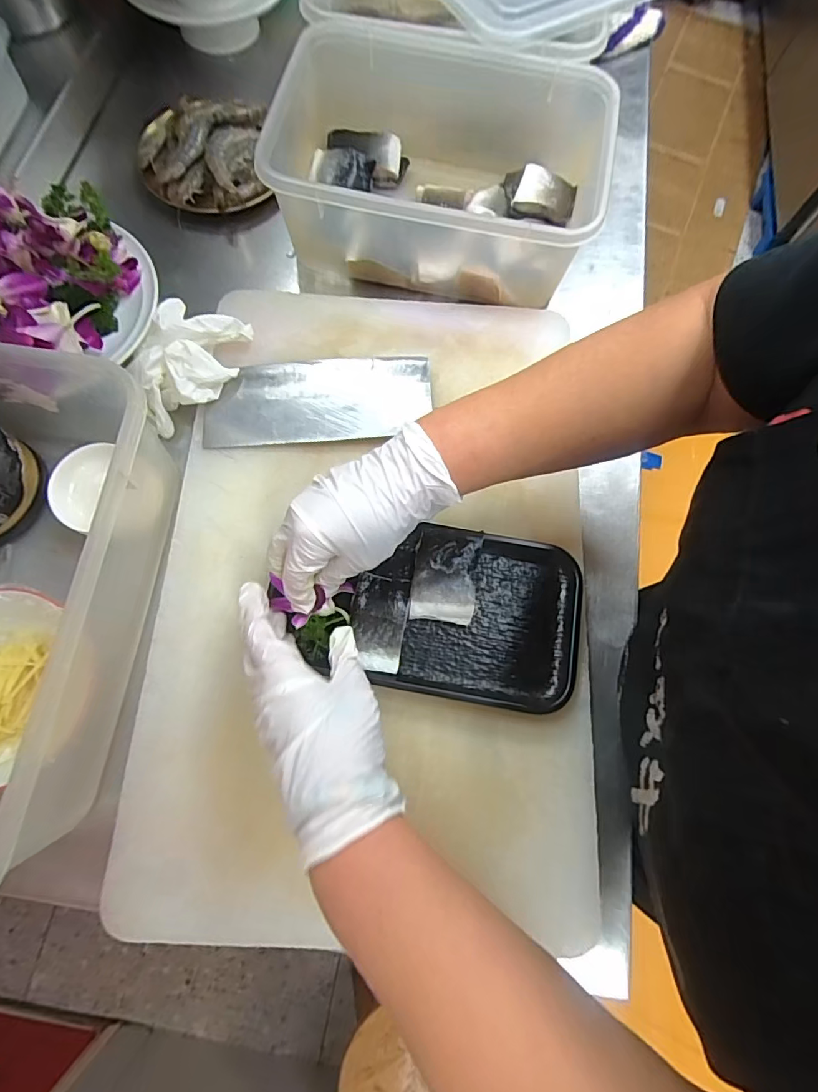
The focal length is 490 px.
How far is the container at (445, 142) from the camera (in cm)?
49.7
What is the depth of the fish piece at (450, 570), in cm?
38.3
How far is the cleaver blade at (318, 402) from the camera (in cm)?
44.5
